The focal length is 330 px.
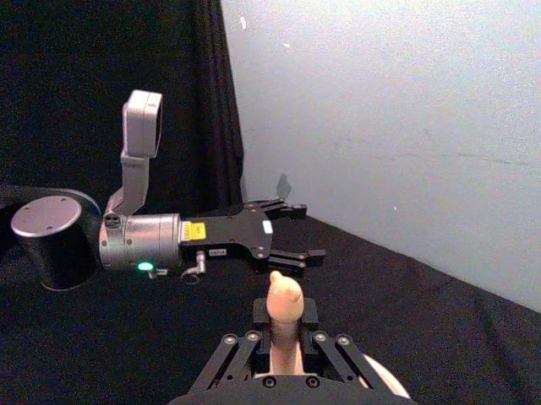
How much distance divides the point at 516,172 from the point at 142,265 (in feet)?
1.44

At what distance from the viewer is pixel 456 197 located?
464 millimetres

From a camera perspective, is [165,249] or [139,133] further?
[165,249]

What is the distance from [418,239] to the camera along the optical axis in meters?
0.53

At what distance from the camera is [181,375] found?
1.126ft

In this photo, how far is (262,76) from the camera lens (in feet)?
2.65

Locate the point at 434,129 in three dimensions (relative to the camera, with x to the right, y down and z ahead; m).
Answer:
(0.235, -0.104, 0.469)

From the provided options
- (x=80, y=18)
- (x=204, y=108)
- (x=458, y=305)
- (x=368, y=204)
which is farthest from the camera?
(x=204, y=108)

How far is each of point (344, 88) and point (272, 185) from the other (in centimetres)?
35.3

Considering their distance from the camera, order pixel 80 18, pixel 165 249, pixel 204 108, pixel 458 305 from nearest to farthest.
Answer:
pixel 165 249, pixel 458 305, pixel 80 18, pixel 204 108

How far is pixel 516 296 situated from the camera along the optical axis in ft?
1.39

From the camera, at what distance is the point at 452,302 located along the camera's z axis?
424 mm

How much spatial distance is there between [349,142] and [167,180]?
1.759 feet

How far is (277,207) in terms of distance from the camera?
0.40 metres

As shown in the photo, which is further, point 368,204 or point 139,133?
point 368,204

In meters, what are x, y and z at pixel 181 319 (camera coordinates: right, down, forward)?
(-0.114, 0.153, 0.433)

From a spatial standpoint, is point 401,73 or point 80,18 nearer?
point 401,73

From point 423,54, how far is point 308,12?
0.879 feet

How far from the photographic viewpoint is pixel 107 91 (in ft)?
2.65

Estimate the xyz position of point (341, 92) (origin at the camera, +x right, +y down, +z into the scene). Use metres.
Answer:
(0.132, -0.201, 0.602)

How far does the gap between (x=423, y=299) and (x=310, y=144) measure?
39.0cm

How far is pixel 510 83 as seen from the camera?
37.9 cm

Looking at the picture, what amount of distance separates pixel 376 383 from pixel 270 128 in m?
0.76
